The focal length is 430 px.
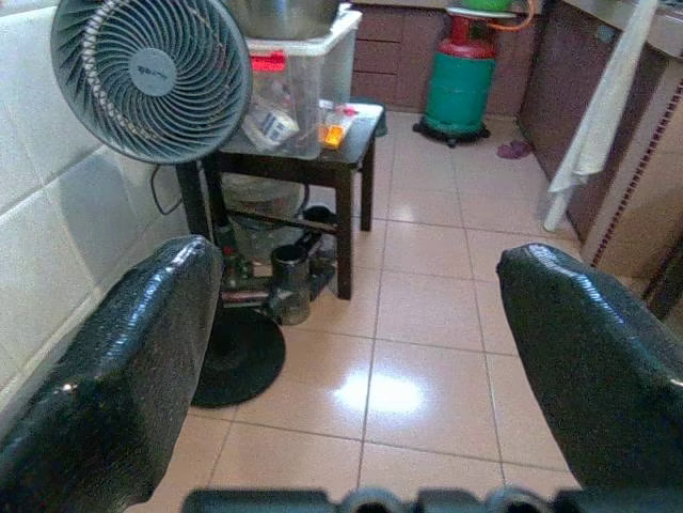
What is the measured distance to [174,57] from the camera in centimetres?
57.4

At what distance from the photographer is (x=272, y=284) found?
1068mm

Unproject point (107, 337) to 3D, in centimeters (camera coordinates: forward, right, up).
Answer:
(6.1, -3.3, -1.2)

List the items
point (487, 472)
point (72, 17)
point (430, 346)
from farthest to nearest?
point (430, 346) > point (487, 472) > point (72, 17)

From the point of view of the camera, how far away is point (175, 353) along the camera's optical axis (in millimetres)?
74

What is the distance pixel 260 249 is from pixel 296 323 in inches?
9.40

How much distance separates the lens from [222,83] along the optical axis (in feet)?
1.976

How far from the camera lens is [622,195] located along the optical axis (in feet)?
3.852

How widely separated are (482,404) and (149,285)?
99.2 cm

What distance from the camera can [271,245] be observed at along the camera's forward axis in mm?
1210

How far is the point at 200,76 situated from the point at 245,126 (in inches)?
13.04

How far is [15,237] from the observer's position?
25.78 inches

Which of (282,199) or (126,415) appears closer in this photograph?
(126,415)

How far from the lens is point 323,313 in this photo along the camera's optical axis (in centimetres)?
114.8

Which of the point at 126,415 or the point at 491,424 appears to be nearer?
the point at 126,415

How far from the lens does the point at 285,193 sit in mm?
1158

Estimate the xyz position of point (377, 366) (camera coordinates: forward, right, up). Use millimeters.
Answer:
(1018, 81, -271)

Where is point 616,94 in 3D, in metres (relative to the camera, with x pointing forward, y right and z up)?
(1.169, 0.737, 0.417)

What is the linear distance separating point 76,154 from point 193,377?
2.687 feet

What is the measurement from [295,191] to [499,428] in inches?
29.64

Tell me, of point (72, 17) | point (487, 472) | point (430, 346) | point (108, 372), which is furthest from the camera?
point (430, 346)

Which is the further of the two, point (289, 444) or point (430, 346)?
point (430, 346)
